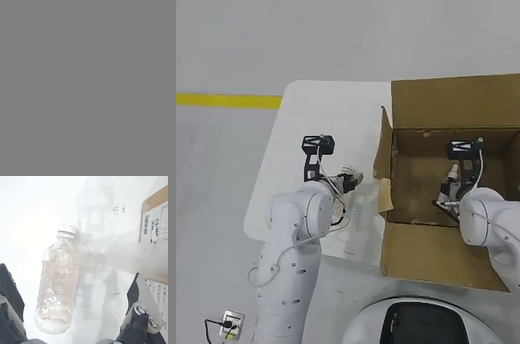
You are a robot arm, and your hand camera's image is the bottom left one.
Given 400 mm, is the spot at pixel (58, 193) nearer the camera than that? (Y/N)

Y

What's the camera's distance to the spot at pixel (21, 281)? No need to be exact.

239 mm

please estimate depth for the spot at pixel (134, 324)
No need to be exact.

76 mm

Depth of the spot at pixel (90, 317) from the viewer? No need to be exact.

261 mm

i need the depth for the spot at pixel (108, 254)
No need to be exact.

252 mm

